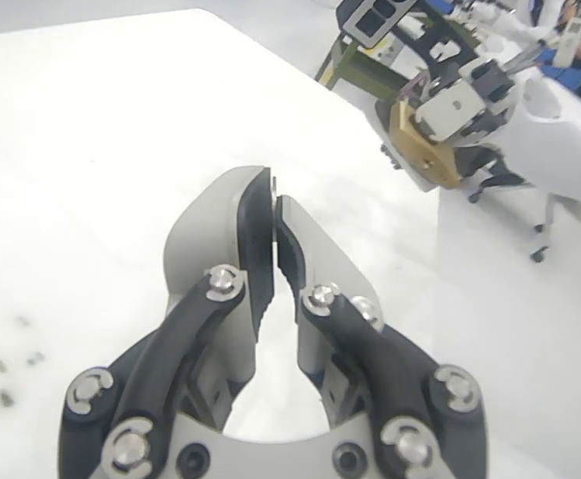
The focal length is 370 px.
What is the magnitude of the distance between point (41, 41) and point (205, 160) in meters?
0.251

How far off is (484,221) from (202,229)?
2.563 metres

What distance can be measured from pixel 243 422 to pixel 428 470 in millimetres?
221

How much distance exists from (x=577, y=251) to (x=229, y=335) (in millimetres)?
3525

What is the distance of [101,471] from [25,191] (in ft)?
0.959

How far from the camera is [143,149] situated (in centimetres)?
37.7

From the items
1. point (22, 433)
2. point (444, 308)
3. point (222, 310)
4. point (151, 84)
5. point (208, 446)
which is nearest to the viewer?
point (208, 446)

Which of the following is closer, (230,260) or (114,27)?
(230,260)

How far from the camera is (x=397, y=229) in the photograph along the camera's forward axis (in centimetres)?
51.5

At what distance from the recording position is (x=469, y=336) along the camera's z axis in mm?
1512

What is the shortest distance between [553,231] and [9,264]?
3.395 m

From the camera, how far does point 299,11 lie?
11.825 feet

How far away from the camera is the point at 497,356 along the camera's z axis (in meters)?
1.527

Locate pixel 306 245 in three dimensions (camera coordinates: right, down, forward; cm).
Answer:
(0.5, 0.2, 10.9)

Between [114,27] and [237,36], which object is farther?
[237,36]

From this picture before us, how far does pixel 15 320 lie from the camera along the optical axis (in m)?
0.225

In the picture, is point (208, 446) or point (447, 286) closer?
point (208, 446)

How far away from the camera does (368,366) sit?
0.259 ft

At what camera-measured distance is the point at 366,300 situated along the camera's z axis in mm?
94

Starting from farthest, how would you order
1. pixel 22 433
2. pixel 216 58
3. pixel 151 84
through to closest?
pixel 216 58 → pixel 151 84 → pixel 22 433

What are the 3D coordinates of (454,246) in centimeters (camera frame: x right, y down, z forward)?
(84.4, 3.8, 192.4)

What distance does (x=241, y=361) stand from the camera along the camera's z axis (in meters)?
0.100

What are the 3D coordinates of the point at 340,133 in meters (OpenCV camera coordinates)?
(0.087, -0.182, 0.628)
